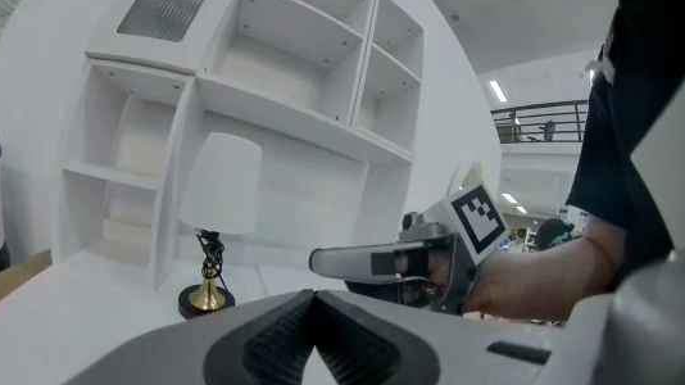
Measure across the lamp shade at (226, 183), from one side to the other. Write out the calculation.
Physical size ≈ 12.3 cm
Edge pixels: (190, 177), (256, 188)
Apparent size = sqrt((256 - 190)^2 + (188 - 177)^2) = 67 px
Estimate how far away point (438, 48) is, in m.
1.028
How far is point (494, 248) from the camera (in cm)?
13.6
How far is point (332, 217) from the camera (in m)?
0.808
